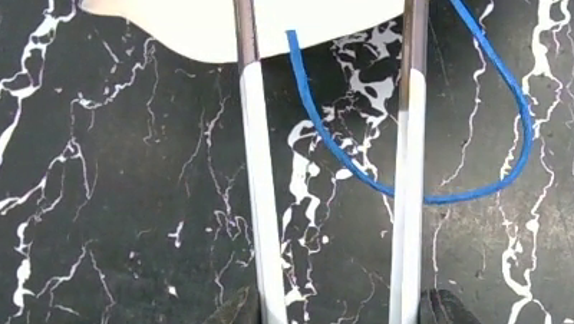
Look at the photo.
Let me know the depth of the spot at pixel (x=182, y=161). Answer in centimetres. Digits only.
40.2
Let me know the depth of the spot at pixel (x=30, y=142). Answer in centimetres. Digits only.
42.8
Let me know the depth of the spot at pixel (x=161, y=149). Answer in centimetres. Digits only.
40.7
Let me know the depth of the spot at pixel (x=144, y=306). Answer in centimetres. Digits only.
38.8
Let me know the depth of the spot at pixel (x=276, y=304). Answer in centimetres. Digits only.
13.7
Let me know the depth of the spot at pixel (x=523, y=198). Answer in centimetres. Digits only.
35.1
